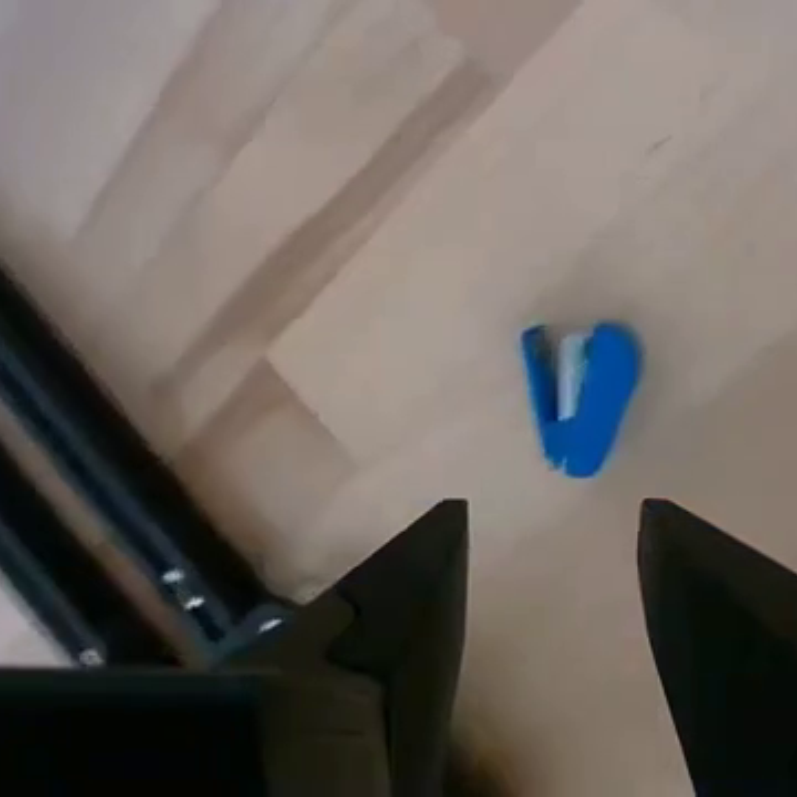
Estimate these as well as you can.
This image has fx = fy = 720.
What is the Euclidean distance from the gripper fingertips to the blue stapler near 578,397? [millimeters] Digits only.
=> 69
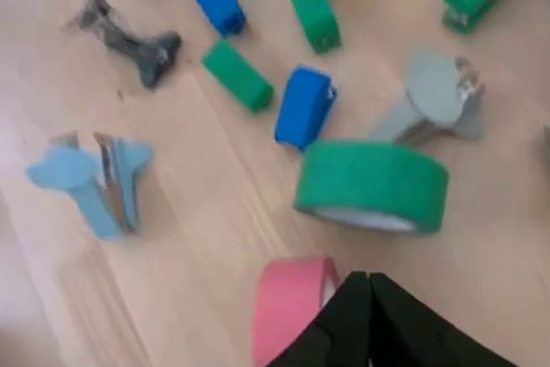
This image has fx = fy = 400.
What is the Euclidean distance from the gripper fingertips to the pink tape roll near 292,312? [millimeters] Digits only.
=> 42
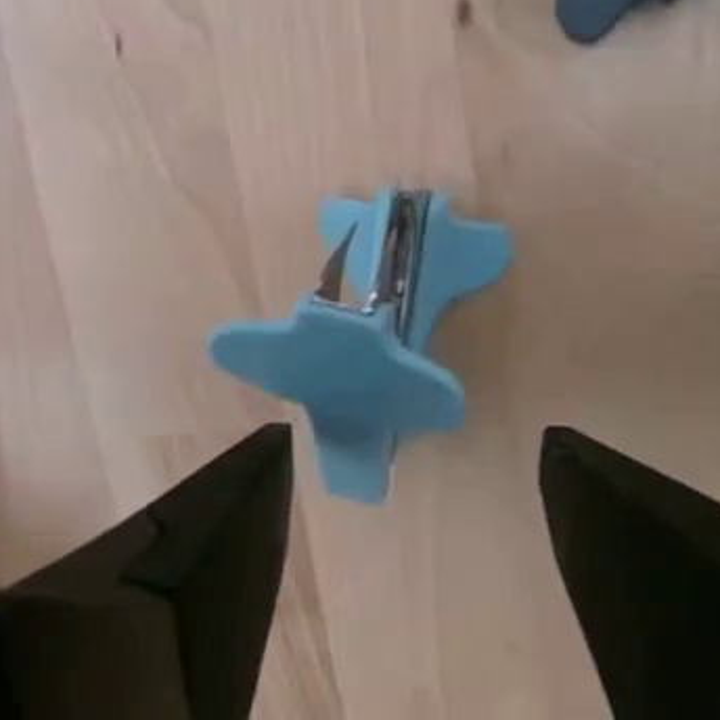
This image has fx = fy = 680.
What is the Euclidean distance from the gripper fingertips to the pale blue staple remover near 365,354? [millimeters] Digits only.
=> 27
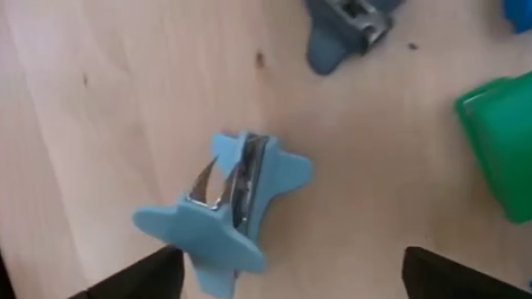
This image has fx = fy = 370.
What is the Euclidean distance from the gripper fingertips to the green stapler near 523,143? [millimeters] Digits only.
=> 66
